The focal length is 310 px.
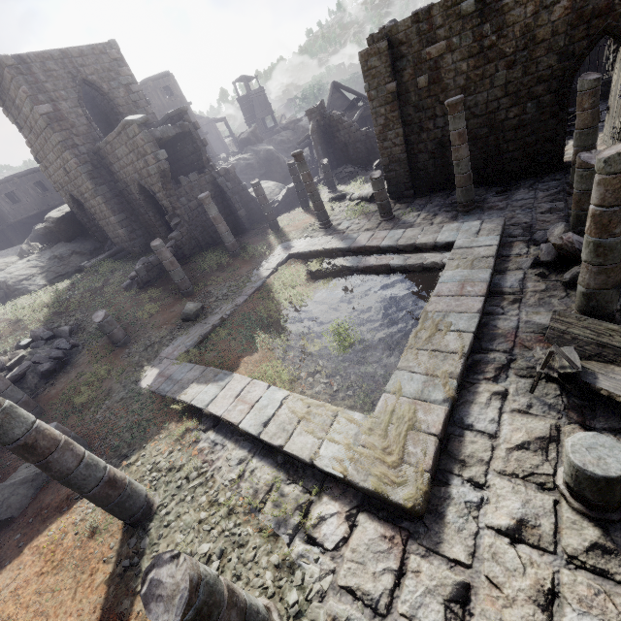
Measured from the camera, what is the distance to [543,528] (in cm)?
406

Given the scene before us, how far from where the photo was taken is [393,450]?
523cm

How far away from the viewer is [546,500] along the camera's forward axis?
14.0 feet

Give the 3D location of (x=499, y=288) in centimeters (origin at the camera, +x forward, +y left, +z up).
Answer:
(796, -484, 56)

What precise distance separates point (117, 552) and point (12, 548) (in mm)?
2765

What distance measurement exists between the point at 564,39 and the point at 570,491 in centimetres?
1400

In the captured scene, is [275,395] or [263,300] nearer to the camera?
[275,395]

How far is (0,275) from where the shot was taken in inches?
772

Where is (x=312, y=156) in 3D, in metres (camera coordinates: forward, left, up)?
(34.75, -0.27, 17.21)

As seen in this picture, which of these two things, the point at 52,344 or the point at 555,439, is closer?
the point at 555,439

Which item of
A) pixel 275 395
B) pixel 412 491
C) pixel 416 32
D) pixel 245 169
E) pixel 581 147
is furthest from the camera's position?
pixel 245 169

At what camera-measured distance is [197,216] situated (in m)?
17.3

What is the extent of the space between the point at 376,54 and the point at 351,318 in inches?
448

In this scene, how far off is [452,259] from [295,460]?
7163 mm

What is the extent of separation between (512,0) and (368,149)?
15225mm

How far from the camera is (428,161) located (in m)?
14.8

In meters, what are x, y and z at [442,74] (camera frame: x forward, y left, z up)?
(12.47, -5.32, 9.49)

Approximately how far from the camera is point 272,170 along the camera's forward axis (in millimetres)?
30391

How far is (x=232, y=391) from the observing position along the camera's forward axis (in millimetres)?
7930

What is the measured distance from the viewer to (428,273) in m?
10.3

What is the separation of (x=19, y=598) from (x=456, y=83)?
19232 mm

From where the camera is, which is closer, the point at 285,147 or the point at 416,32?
the point at 416,32

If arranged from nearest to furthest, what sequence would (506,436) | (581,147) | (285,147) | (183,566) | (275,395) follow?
(183,566)
(506,436)
(275,395)
(581,147)
(285,147)
